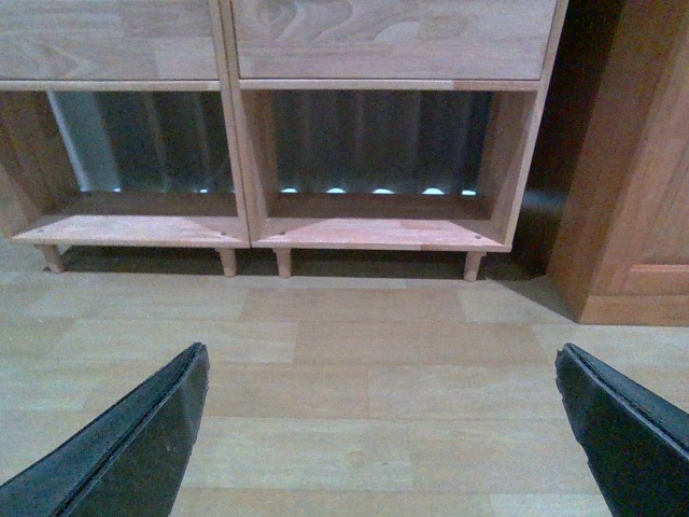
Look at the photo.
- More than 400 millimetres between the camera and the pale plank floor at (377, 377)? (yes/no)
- yes
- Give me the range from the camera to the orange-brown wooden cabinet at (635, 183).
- Depth: 777 millimetres.
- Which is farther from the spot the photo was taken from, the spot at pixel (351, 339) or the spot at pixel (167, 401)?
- the spot at pixel (351, 339)
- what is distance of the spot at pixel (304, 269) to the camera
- I'd say 1104 millimetres.
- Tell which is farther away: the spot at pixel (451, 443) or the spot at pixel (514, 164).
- The spot at pixel (514, 164), by depth.
